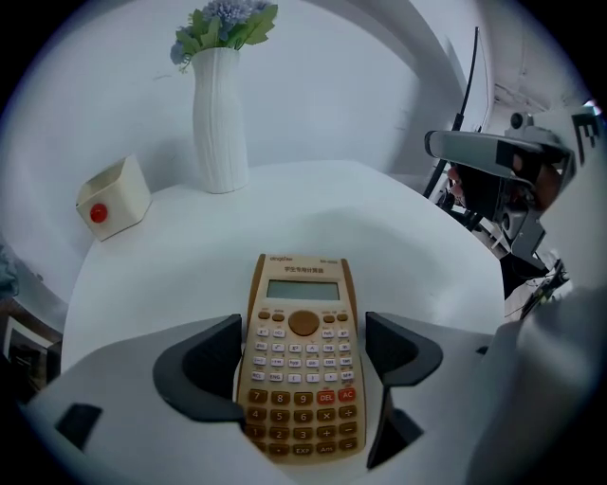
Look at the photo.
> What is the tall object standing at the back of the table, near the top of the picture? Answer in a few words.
A white vase with flowers
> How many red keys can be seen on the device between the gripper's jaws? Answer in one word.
Two
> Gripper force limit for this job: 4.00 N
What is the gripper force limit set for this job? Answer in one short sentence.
The gripper force limit is 4.00 N.
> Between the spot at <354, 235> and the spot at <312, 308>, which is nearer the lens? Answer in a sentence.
Measured from the camera, the closer of the spot at <312, 308> and the spot at <354, 235> is the spot at <312, 308>.
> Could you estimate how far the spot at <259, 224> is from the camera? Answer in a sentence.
From the viewpoint of this photo, the spot at <259, 224> is 18.8 centimeters away.
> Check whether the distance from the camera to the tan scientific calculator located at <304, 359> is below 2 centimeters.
no
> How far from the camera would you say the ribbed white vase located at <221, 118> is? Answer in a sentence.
By my estimate, the ribbed white vase located at <221, 118> is 15.8 centimeters from the camera.
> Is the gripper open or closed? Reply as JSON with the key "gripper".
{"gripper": "open"}
